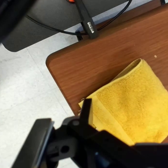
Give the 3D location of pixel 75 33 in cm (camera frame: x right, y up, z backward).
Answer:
(-1.5, 9.6, -34.5)

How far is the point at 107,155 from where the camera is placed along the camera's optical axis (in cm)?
8.1

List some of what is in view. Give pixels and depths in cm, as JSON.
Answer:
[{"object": "folded yellow towel", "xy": [139, 100], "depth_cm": 32.9}]

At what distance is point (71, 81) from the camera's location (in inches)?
13.26

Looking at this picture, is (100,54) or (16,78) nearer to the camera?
(100,54)

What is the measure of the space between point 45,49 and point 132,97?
806mm

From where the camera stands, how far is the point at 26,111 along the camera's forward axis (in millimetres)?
1189

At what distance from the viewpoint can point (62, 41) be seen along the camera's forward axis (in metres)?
1.025

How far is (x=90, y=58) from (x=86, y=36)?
0.151 feet

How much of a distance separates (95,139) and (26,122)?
3.967ft

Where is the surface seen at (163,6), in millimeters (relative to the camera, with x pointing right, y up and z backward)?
(138, 134, -289)

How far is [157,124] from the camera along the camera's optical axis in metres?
0.339

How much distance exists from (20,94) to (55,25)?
887 mm

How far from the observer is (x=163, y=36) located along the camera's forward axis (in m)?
0.304

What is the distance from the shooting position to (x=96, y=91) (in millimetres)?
335

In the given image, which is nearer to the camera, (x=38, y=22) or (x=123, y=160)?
(x=123, y=160)

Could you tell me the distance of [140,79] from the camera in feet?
1.017

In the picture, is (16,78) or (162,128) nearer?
(162,128)
